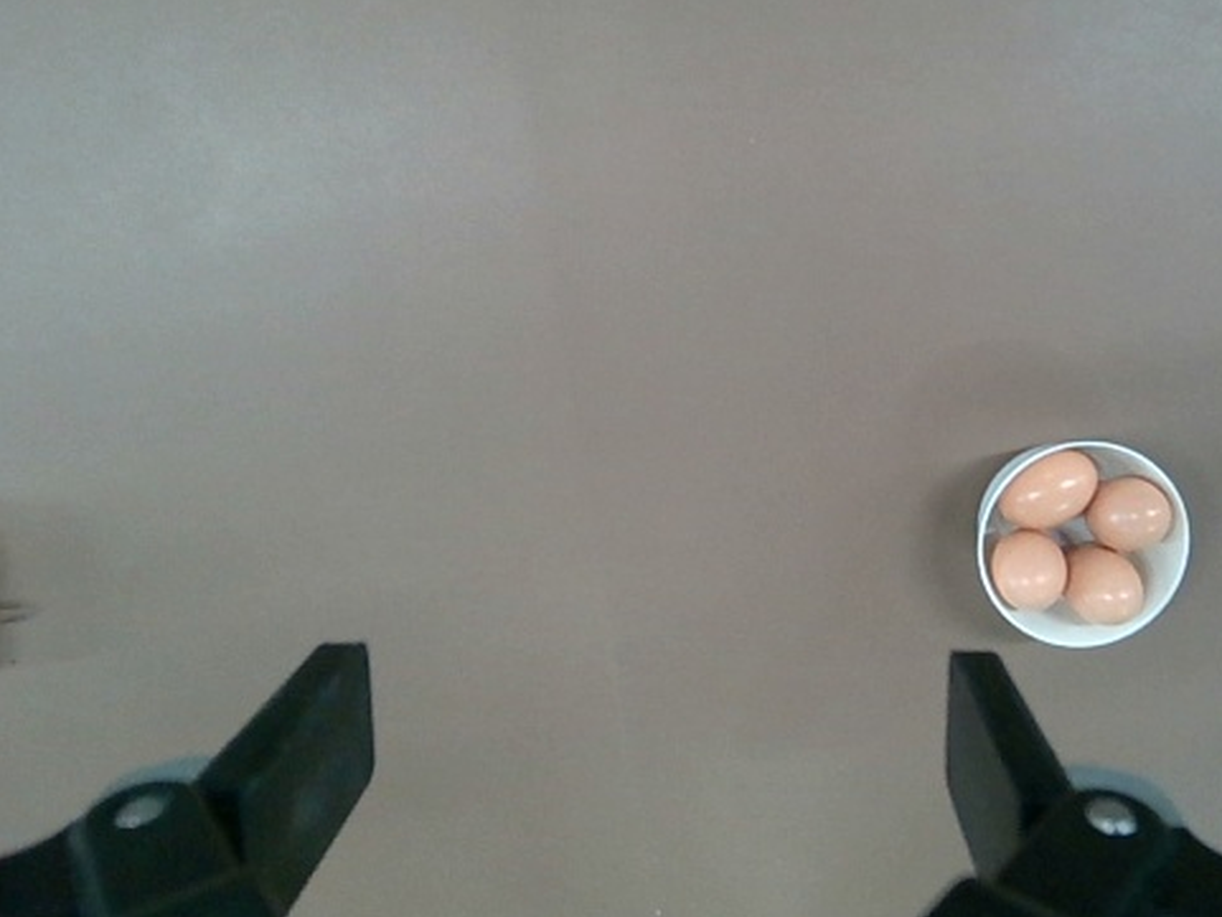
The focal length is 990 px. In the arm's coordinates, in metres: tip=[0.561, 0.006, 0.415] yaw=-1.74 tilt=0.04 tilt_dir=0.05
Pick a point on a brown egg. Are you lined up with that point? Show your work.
Brown egg: pixel (1129, 514)
Going straight down, the gripper lands at: (714, 361)
Gap right in the picture ≈ 0.228 m
Gap up in the picture ≈ -0.081 m
Picture right, in the arm's axes = (cos(yaw), sin(yaw)) = (cos(-1.74), sin(-1.74)) = (-0.168, -0.986)
Picture up, in the arm's axes = (-sin(yaw), cos(yaw)) = (0.986, -0.168)
Move = gap right · picture right + gap up · picture up = 0.228 · (-0.168, -0.986) + (-0.081) · (0.986, -0.168) = (-0.118, -0.211) m
New position = tip + move = (0.561, 0.006) + (-0.118, -0.211) = (0.443, -0.205) m
Length of the move = √((-0.118)² + (-0.211)²) = 0.242 m
Lined up (within 0.02 m)? 0.242 ≥ 0.02, so no
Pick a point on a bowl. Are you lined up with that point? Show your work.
Bowl: pixel (1058, 626)
Going straight down, the gripper lands at: (714, 361)
Gap right in the picture ≈ 0.191 m
Gap up in the picture ≈ -0.145 m
Picture right, in the arm's axes = (cos(yaw), sin(yaw)) = (cos(-1.74), sin(-1.74)) = (-0.168, -0.986)
Picture up, in the arm's axes = (-sin(yaw), cos(yaw)) = (0.986, -0.168)
Move = gap right · picture right + gap up · picture up = 0.191 · (-0.168, -0.986) + (-0.145) · (0.986, -0.168) = (-0.175, -0.164) m
New position = tip + move = (0.561, 0.006) + (-0.175, -0.164) = (0.386, -0.158) m
Length of the move = √((-0.175)² + (-0.164)²) = 0.240 m
Lined up (within 0.02 m)? 0.240 ≥ 0.02, so no
